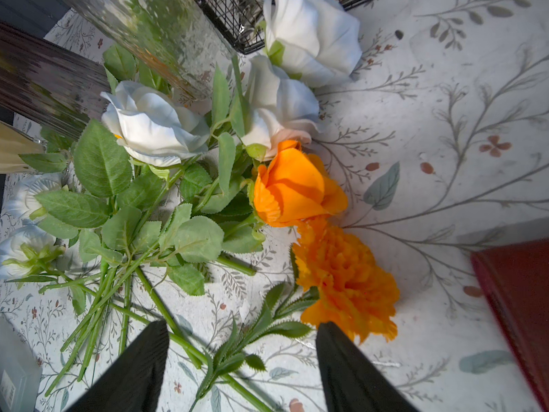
What's the depth to the orange marigold at <349, 278>? Use centimeters. A rough figure will do. Reply in plain English.
Estimated at 13 cm.
Camera-to-orange rose at <295, 186> range? Use centimeters. A rough figure will do. Reply in plain English.
The camera is 14 cm from the orange rose at <295, 186>.
Depth reading at point <486, 360>? Use centimeters. A rough figure will do. Reply in plain English.
15 cm.
Distance of point <510, 338> from the lens? Use centimeters. A rough figure will do. Reply in plain English.
Roughly 14 cm from the viewpoint.
For this image, determine the depth of point <193, 333>. Use centimeters. A rough figure will do. Reply in plain English.
22 cm, roughly.
